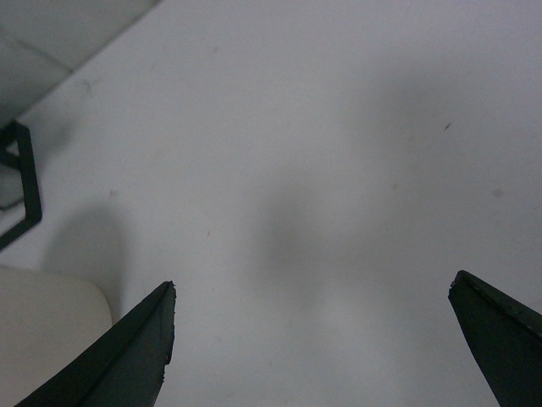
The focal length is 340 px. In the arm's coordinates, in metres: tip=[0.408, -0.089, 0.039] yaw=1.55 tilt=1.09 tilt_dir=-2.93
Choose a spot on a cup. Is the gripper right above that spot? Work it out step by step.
Cup: at (41, 338)
Going straight down, the gripper lands at: (361, 335)
Offset right in the image ≈ -0.159 m
Offset up in the image ≈ -0.004 m
Image right, in the arm's axes = (cos(yaw), sin(yaw)) = (cos(1.55), sin(1.55)) = (0.021, 1.000)
Image up, in the arm's axes = (-sin(yaw), cos(yaw)) = (-1.000, 0.021)
Move = offset right × image right + offset up × image up = -0.159 × (0.021, 1.000) + (-0.004) × (-1.000, 0.021) = (0.001, -0.159) m
New position = tip + move = (0.408, -0.089) + (0.001, -0.159) = (0.409, -0.248) m
Distance to move = √(0.001² + (-0.159)²) = 0.159 m
Lined up (within 0.02 m)? 0.159 ≥ 0.02, so no
